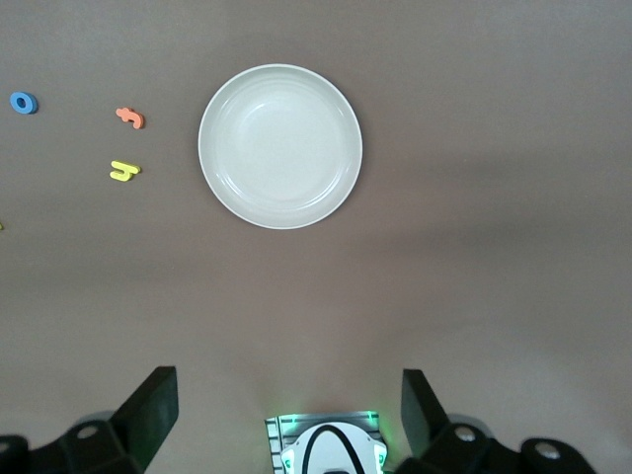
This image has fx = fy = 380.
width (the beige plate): 200 mm.
